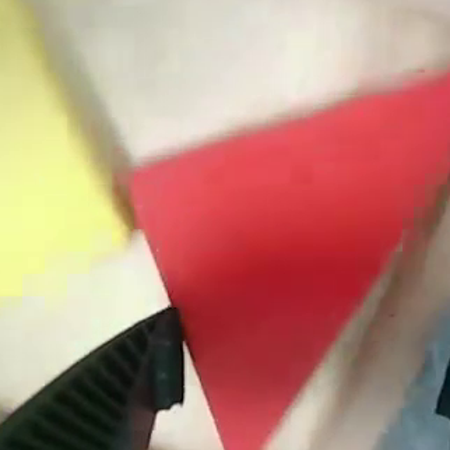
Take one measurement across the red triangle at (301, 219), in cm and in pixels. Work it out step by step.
True size ≈ 4.3 cm
Edges: (196, 148), (379, 272)
Size in pixels = √((379 − 196)² + (272 − 148)²) = 221 px
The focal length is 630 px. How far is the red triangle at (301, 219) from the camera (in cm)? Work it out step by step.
Depth = focal length × true size / size in pixels = 630 × 4.3 / 221 = 12.3 cm
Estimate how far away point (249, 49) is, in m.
0.11
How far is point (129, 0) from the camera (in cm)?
11.0
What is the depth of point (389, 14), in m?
0.11
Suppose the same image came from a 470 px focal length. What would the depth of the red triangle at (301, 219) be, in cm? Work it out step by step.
Depth = focal length × true size / size in pixels = 470 × 4.3 / 221 = 9.1 cm
